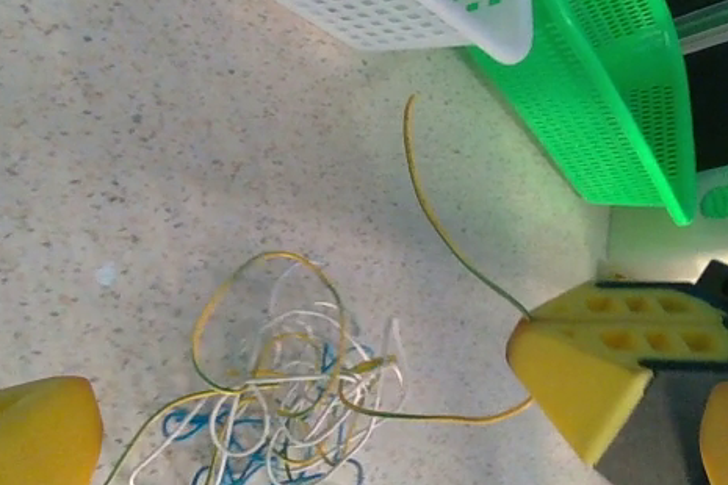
Which thirds line would the green basket at (600,89) have to cross the centre of the frame to reach: left or right?
=> Left.
Would the green basket at (600,89) sit on the left once the photo is rotated through 180 degrees?
=> Yes.
